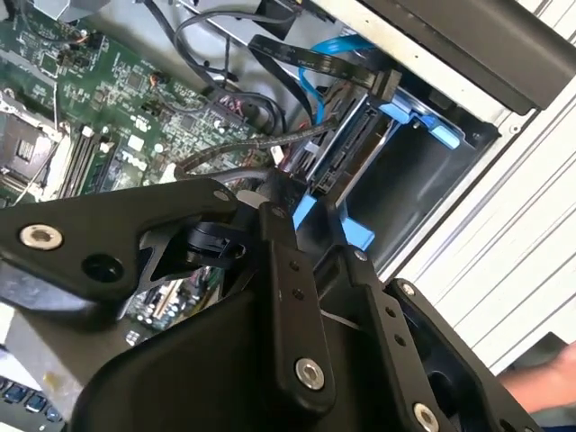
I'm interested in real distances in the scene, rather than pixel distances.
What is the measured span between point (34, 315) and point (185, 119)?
29.6cm

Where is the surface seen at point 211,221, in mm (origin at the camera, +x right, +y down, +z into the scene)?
(-23, 2, 107)

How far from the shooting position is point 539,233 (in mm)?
365

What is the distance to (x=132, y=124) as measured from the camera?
341mm

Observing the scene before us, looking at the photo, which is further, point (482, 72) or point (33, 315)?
point (482, 72)

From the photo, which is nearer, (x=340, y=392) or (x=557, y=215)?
(x=340, y=392)

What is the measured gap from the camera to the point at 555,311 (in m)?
0.398

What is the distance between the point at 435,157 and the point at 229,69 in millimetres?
198

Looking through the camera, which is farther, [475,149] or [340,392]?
[475,149]

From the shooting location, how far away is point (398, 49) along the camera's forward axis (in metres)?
0.166

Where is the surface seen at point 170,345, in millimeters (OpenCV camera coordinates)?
(-22, 24, 66)

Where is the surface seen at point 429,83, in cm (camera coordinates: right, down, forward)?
(6.9, -6.3, 17.1)

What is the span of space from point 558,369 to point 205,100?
615 mm

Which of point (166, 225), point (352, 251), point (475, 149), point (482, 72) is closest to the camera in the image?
point (166, 225)

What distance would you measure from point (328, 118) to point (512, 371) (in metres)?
0.557

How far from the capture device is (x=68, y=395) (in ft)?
0.197

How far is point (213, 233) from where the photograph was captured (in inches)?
4.27

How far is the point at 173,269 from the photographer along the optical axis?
0.109m

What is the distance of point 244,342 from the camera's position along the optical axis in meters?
0.074

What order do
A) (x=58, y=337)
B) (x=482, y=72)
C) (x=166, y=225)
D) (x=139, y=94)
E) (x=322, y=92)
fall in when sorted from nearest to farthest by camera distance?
(x=58, y=337) → (x=166, y=225) → (x=482, y=72) → (x=322, y=92) → (x=139, y=94)

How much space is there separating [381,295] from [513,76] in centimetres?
13.5

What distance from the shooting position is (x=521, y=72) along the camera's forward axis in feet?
0.540

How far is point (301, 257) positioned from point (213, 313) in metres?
0.032
